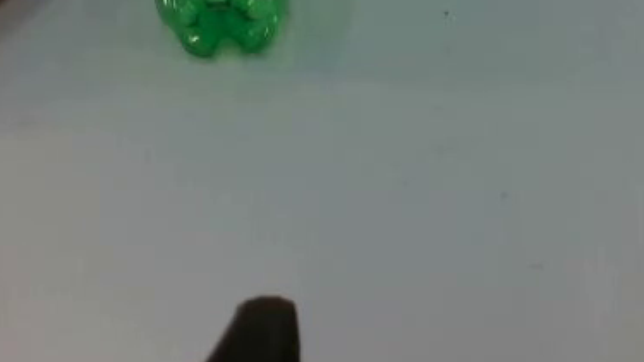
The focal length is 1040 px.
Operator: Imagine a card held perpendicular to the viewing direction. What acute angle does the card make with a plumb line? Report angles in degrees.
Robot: 55
